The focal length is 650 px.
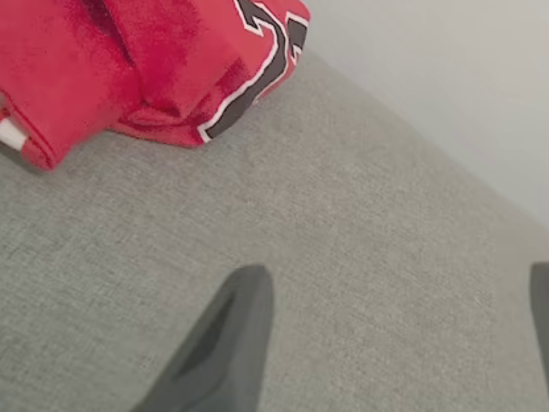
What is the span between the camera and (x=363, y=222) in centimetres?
31.9

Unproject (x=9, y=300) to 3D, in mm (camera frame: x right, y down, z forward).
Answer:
(-76, 27, 209)

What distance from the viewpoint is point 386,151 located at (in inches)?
15.06

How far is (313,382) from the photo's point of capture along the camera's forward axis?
0.241 meters

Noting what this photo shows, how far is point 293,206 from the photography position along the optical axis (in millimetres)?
299

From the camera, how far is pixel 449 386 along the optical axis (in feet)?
0.902

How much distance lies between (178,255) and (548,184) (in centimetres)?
57.1

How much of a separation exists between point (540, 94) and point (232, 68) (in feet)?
1.572

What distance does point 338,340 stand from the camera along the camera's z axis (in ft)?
0.854

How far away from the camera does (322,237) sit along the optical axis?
295 millimetres

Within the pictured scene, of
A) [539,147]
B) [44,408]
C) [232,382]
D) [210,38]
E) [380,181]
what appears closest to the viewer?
[232,382]

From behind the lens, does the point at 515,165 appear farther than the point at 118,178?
Yes

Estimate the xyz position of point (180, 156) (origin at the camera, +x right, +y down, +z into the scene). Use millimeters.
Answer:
(-38, -21, 283)

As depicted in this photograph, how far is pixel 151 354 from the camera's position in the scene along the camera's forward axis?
21.9cm

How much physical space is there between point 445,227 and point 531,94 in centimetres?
35.8

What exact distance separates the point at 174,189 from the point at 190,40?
0.058 meters

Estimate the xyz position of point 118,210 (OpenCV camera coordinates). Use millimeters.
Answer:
(-55, 1, 249)

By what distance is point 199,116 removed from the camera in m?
0.277

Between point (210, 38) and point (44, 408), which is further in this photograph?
point (210, 38)

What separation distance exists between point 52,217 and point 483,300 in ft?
0.687

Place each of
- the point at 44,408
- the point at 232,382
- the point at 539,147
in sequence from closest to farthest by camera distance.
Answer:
the point at 232,382
the point at 44,408
the point at 539,147

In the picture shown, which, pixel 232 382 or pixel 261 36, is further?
pixel 261 36

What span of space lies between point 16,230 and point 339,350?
121 millimetres
